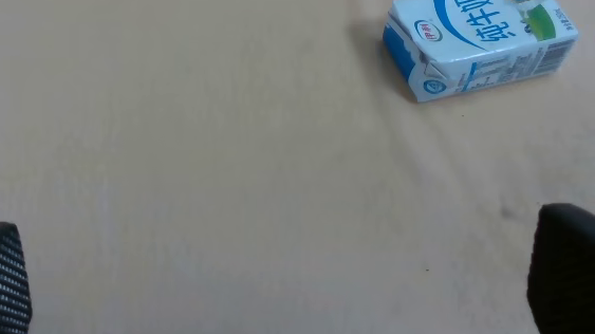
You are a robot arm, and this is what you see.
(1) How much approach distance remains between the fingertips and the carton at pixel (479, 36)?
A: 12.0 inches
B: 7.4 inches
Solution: A
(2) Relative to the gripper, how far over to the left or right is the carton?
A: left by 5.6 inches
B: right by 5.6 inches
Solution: B
